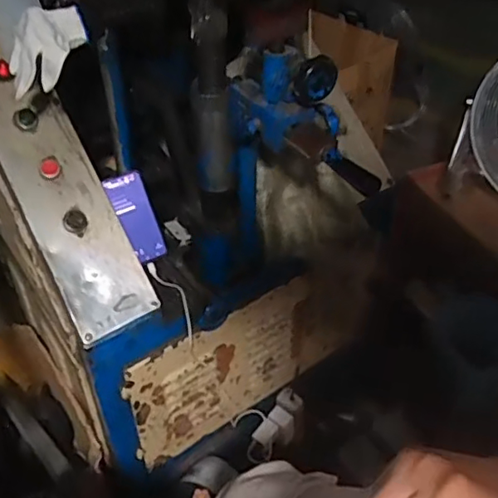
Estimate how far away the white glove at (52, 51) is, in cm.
75.2
